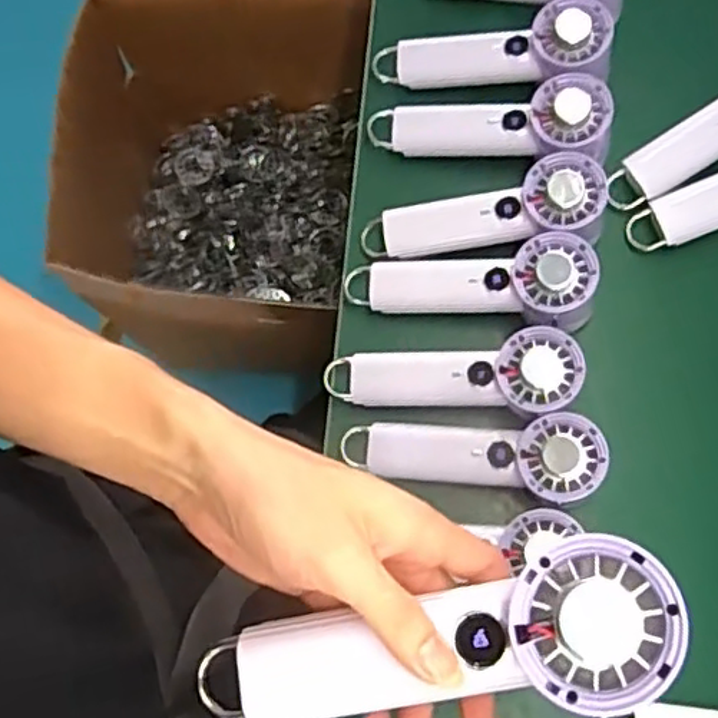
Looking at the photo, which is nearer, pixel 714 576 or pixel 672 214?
pixel 672 214

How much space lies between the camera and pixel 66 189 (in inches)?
60.51

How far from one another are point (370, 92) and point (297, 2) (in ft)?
1.61

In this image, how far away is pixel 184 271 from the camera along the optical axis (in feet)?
4.50

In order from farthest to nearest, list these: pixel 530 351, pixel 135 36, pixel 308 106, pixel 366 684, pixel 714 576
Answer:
pixel 308 106 → pixel 135 36 → pixel 714 576 → pixel 530 351 → pixel 366 684

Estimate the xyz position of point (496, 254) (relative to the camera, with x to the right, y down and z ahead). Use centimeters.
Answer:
(11.1, -8.3, 64.1)

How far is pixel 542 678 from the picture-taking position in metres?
0.28

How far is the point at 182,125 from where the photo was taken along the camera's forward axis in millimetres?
1455

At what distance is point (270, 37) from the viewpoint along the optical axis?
124.1 centimetres

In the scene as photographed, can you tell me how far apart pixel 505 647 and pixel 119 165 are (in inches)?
54.72

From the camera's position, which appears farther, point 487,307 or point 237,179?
point 237,179

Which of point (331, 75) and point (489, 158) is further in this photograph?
point (331, 75)

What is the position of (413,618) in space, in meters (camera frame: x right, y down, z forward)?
(0.021, 0.097, 0.298)

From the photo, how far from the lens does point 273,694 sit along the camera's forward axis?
326 millimetres

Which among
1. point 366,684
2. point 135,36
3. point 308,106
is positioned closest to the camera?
point 366,684

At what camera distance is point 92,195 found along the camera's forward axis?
155.9cm

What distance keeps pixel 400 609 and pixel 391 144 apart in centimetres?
48.6

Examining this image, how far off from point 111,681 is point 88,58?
3.797ft

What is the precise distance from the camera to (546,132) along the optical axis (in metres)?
0.64

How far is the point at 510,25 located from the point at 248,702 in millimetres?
590

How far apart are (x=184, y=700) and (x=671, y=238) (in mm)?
500

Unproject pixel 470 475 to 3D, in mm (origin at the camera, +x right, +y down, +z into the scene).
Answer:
(84, 86, 591)

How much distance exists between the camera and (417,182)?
0.69 metres
